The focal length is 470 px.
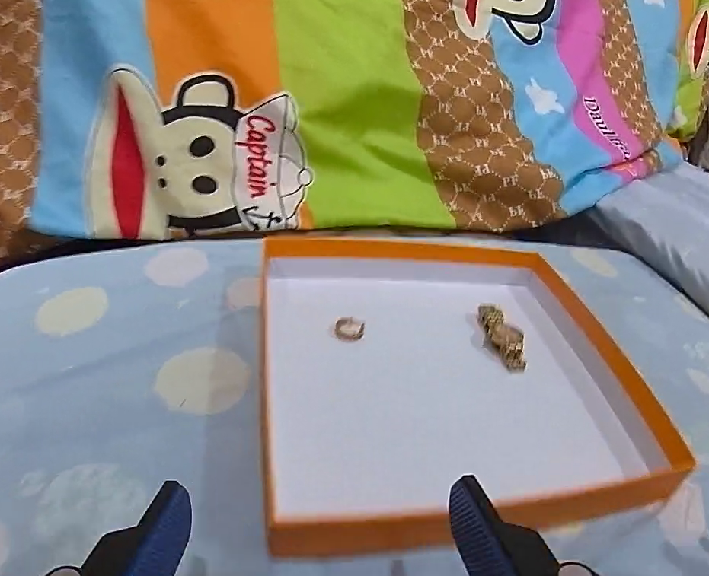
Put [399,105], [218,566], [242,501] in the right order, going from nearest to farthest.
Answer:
[218,566]
[242,501]
[399,105]

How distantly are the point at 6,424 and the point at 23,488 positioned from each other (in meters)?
0.045

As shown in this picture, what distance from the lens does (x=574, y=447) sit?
0.717 feet

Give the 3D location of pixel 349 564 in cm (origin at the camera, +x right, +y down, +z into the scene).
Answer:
(0.0, 10.4, 15.5)

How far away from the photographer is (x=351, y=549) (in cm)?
15.4

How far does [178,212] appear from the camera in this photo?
1.285 feet

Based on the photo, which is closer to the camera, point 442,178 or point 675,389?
point 675,389

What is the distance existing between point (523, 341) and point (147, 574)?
0.827ft

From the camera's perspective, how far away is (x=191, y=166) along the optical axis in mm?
391

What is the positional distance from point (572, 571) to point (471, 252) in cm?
28.1

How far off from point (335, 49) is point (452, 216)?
0.215 meters

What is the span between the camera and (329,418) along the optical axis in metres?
0.218

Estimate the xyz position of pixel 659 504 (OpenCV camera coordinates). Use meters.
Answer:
(0.164, 0.105, 0.188)

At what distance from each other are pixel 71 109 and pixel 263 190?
0.205 m

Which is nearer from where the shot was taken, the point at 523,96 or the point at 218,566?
the point at 218,566

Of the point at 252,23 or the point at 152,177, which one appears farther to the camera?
the point at 252,23

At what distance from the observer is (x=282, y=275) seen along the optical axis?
1.037 ft

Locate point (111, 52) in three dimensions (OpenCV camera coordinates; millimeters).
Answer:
(-206, -220, 338)

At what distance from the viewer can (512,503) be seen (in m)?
0.152

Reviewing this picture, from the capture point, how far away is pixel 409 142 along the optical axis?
0.492 m

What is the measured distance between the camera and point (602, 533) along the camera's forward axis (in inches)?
6.82

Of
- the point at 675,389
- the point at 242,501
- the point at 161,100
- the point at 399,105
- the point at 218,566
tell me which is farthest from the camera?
the point at 399,105

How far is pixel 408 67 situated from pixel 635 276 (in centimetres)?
32.0
